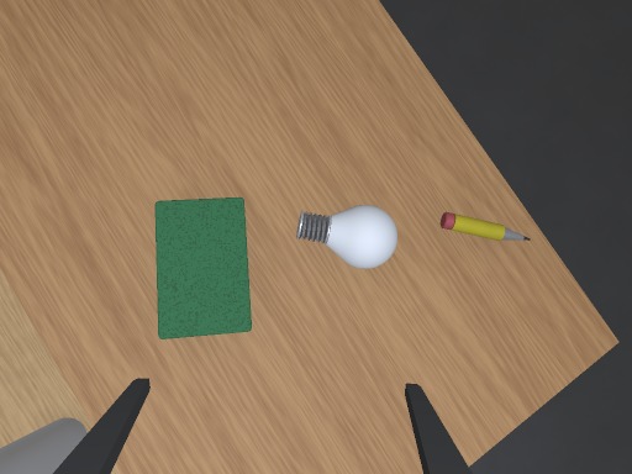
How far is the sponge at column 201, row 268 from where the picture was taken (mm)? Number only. 383
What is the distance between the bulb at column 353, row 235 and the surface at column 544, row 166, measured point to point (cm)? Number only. 23.8
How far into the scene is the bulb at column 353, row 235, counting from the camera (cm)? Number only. 38.0
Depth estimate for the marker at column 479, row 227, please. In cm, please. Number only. 43.5
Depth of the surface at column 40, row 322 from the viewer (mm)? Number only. 384
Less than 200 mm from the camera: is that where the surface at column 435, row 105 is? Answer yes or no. No
